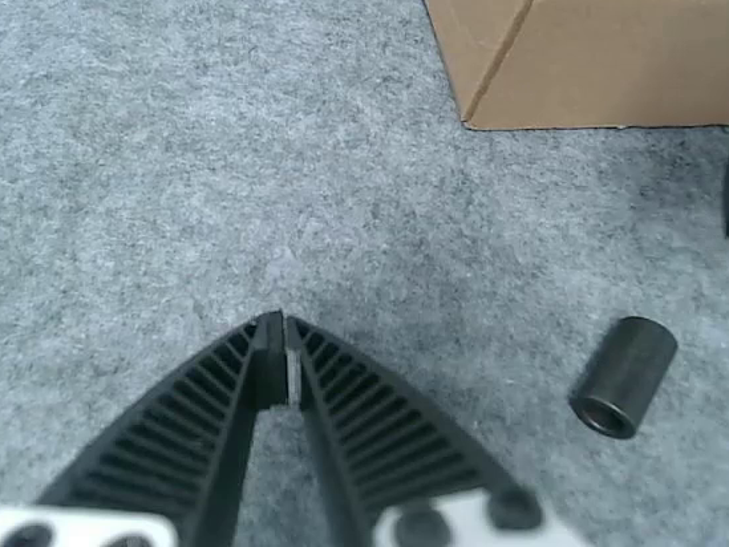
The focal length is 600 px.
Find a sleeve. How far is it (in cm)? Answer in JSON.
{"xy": [622, 377], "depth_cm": 15.7}
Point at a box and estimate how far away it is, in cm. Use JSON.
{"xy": [588, 36], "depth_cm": 17.3}
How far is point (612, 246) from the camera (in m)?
0.19
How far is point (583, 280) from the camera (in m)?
0.18
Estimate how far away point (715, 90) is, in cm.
19.9
